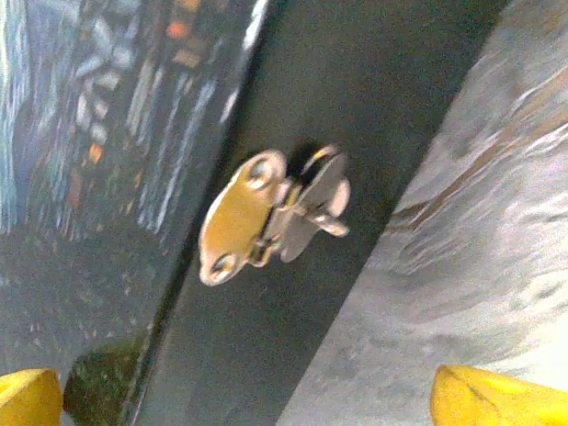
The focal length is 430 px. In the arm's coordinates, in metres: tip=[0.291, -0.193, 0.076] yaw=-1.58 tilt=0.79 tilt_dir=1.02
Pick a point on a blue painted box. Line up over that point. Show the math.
Blue painted box: pixel (46, 131)
Spot straight below the gripper: (365, 329)
Offset right in the picture ~ -0.027 m
Offset up in the picture ~ 0.055 m
Picture right, in the arm's axes = (cos(yaw), sin(yaw)) = (cos(-1.58), sin(-1.58)) = (-0.009, -1.000)
Picture up, in the arm's axes = (-sin(yaw), cos(yaw)) = (1.000, -0.009)
Move = offset right * picture right + offset up * picture up = -0.027 * (-0.009, -1.000) + 0.055 * (1.000, -0.009) = (0.055, 0.027) m
Target = tip + move = (0.291, -0.193) + (0.055, 0.027) = (0.346, -0.166) m
Length of the move = sqrt(0.055**2 + 0.027**2) = 0.061 m
Already lined up (within 0.02 m)? 0.061 >= 0.02, so no
